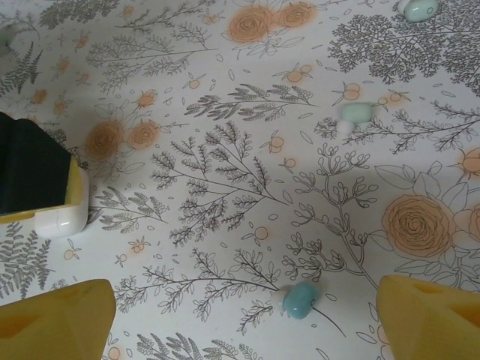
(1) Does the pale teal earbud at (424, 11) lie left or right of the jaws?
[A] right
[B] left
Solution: A
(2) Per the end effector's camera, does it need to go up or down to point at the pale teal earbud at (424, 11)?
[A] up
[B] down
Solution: A
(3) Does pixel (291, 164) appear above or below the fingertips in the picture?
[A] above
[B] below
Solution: A
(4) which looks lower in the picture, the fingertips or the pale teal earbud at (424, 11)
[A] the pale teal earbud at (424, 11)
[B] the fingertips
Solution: B
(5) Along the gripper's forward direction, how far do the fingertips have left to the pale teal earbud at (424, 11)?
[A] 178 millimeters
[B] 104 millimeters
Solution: A
